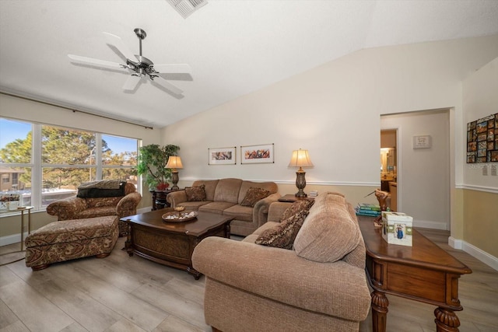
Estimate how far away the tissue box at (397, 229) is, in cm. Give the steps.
Edge pixels: (397, 212), (397, 245)
Actual span ≈ 22.4 cm
Span in pixels = 245 − 212 = 33 px
Focal length ≈ 180 px
Depth = focal length × actual span / span in pixels = 180 × 22.4 / 33 = 122.2 cm
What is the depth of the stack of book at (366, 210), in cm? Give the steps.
Edge pixels: (355, 208), (380, 211)
Actual span ≈ 26.2 cm
Span in pixels = √((380 − 355)² + (211 − 208)²) = 25 px
Depth = focal length × actual span / span in pixels = 180 × 26.2 / 25 = 188.6 cm
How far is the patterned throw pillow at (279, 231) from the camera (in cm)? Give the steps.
Edge pixels: (255, 242), (308, 213)
Actual span ≈ 42.1 cm
Span in pixels = √((308 − 255)² + (242 − 213)²) = 60 px
Depth = focal length × actual span / span in pixels = 180 × 42.1 / 60 = 126.3 cm
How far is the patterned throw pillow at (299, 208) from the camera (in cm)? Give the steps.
Edge pixels: (282, 214), (314, 200)
Actual span ≈ 34.7 cm
Span in pixels = √((314 − 282)² + (214 − 200)²) = 35 px
Depth = focal length × actual span / span in pixels = 180 × 34.7 / 35 = 178.5 cm
